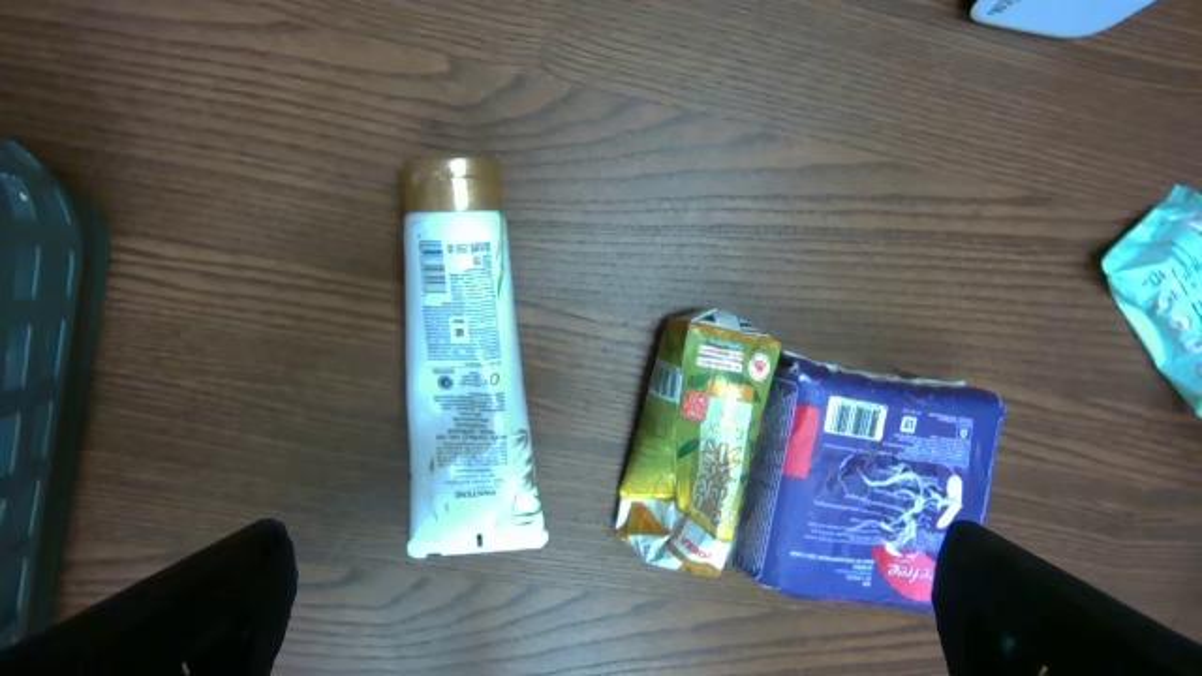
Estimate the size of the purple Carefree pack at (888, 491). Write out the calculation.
Real size ≈ 13.1 cm
Edges: (752, 467), (985, 508)
Size in pixels = √((985 - 752)² + (508 - 467)²) = 237 px
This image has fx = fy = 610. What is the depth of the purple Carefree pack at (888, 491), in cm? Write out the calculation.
Distance = focal length · real size / size in pixels = 610 · 13.1 / 237 = 33.7 cm
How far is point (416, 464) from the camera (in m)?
0.322
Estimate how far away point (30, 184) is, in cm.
24.3
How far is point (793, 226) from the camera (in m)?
0.359
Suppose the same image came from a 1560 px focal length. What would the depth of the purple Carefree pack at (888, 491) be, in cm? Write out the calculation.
Distance = focal length · real size / size in pixels = 1560 · 13.1 / 237 = 86.2 cm
